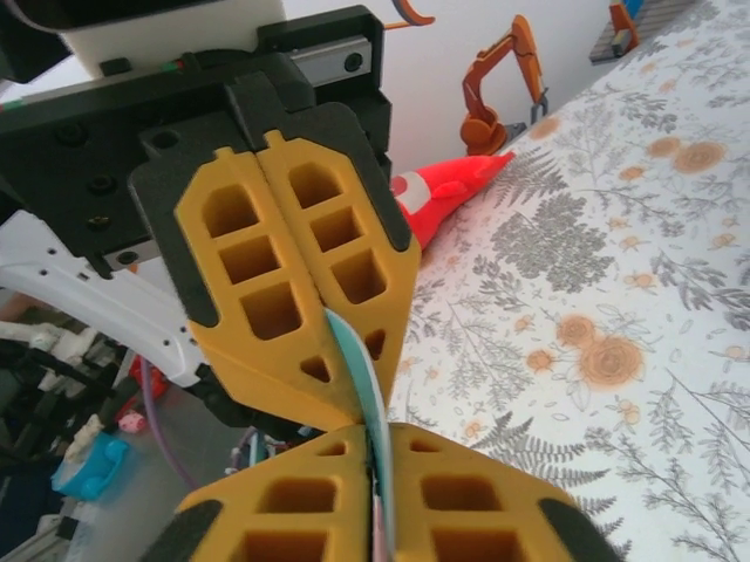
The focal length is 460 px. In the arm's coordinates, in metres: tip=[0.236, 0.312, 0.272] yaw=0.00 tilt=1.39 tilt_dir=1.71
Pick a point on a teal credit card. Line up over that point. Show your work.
Teal credit card: at (355, 354)
Where the gripper would land: (379, 448)
Gap right in the picture: about 0.006 m (measured in the arm's xy plane; from this camera angle, the point appears left of the landing spot)
Gap up in the picture: about 0.011 m
Picture right, in the arm's axes = (cos(yaw), sin(yaw)) = (cos(0.00), sin(0.00)) = (1.000, 0.000)
Picture up, in the arm's axes = (-sin(yaw), cos(yaw)) = (0.000, 1.000)
Move = gap right * picture right + gap up * picture up = 0.006 * (1.000, 0.000) + 0.011 * (0.000, 1.000) = (0.006, 0.011) m
Goal = tip + move = (0.236, 0.312) + (0.006, 0.011) = (0.242, 0.323) m
Distance to move = sqrt(0.006^2 + 0.011^2) = 0.013 m
Lined up to begin with (within 0.02 m)? 0.013 < 0.02, so yes
